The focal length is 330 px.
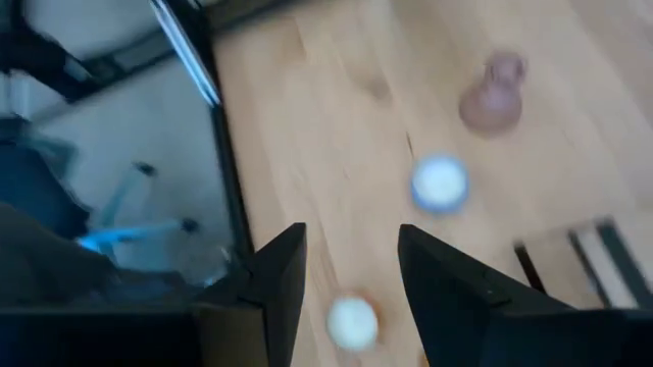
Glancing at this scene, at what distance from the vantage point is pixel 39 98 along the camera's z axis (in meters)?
1.924

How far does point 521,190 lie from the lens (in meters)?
0.371

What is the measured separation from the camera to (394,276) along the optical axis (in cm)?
38.5

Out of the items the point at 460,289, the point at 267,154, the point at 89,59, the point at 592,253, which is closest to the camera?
the point at 460,289

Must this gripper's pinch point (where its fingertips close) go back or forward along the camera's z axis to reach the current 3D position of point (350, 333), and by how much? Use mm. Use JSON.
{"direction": "forward", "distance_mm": 242}

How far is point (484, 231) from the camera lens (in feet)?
1.218

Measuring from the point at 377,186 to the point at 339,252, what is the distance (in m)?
0.095

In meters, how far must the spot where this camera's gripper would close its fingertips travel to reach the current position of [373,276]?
0.301

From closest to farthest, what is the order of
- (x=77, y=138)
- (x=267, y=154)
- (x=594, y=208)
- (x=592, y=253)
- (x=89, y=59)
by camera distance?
1. (x=592, y=253)
2. (x=594, y=208)
3. (x=267, y=154)
4. (x=89, y=59)
5. (x=77, y=138)

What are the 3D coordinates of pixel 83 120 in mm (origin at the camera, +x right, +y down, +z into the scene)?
(-1311, -340, 1780)

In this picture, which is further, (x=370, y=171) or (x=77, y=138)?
(x=77, y=138)

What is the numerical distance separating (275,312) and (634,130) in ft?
1.496

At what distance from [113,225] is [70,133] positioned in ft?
2.192

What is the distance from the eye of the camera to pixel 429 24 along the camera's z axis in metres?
0.451

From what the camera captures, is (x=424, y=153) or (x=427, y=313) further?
(x=424, y=153)

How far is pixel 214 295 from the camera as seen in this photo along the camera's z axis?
0.206ft

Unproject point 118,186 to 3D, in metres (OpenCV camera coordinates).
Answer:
(-0.968, 0.012, 1.545)

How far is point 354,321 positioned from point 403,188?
16.5 centimetres

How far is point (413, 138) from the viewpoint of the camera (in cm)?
41.9

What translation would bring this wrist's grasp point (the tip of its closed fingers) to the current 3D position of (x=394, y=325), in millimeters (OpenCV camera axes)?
(67, 142, 264)

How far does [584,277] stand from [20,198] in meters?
1.319

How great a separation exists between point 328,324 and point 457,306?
35.3cm

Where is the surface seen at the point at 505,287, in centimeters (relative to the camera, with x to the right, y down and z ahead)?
(3.6, 2.1, 6.5)

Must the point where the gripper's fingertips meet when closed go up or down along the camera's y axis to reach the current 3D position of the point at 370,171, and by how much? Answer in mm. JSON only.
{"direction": "up", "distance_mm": 34}

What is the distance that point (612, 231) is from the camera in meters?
0.187

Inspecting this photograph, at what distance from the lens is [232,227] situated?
452mm
